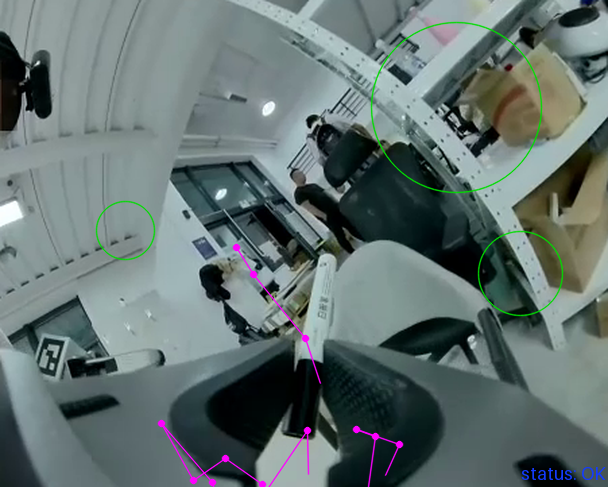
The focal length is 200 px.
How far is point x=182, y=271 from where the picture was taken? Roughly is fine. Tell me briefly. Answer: 2.9 m from the camera.
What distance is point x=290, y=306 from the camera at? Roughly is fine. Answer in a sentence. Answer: I'd estimate 2.4 m.
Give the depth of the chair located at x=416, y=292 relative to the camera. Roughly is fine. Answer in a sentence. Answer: The depth is 0.4 m.
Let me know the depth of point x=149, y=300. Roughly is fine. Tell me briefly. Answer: Approximately 2.1 m.
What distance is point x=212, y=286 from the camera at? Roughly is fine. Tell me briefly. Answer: Around 2.8 m.
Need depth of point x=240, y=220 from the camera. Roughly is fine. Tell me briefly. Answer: Roughly 4.9 m.
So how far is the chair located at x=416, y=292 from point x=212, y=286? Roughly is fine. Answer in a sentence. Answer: The distance is about 2.9 m.
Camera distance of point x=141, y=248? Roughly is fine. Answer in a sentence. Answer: Point x=141, y=248 sits about 2.7 m away.
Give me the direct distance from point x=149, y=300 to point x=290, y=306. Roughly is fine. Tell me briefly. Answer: Somewhere around 1.7 m.
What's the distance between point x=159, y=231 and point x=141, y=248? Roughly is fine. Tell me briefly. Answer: Just about 0.5 m.
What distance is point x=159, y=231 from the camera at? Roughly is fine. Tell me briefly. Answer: About 3.1 m from the camera.
